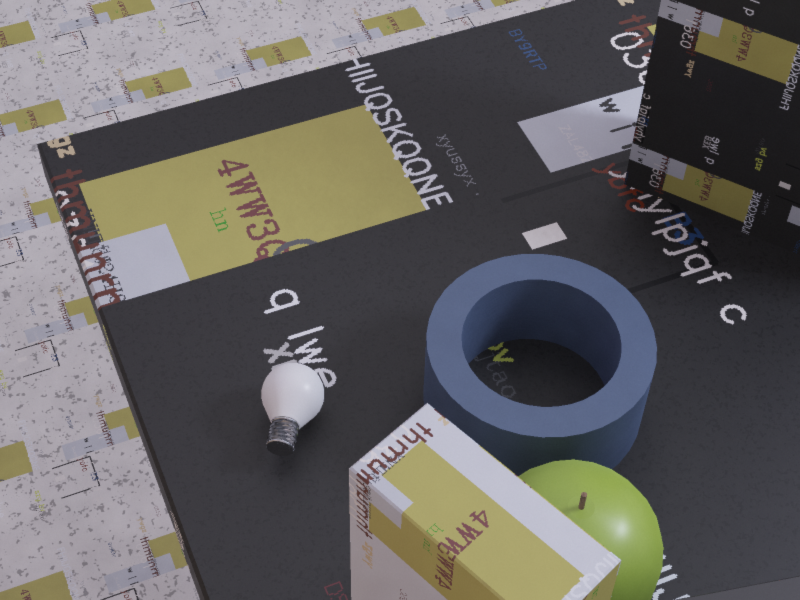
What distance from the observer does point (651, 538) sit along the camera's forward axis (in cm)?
60.2

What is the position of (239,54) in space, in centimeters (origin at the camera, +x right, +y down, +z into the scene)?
(-20.6, -31.5, 184.2)

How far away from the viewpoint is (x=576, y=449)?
65.7 cm

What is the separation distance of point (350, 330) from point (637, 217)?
0.177m

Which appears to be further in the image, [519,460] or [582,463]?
[519,460]

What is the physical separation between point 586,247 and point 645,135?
0.068 m

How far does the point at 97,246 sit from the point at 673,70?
0.319m

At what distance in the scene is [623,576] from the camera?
0.589m

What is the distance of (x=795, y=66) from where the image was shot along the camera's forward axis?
0.695 metres

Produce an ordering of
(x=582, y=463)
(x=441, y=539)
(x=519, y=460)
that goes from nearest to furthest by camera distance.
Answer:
(x=441, y=539) → (x=582, y=463) → (x=519, y=460)

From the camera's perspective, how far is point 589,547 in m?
0.466

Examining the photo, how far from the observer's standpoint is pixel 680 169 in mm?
781

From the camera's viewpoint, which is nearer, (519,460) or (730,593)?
(730,593)

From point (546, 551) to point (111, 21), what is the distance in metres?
1.542

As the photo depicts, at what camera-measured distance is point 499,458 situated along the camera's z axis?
2.188ft

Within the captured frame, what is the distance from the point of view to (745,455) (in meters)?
0.699

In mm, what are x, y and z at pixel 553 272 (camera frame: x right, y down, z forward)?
(76, -14, 707)
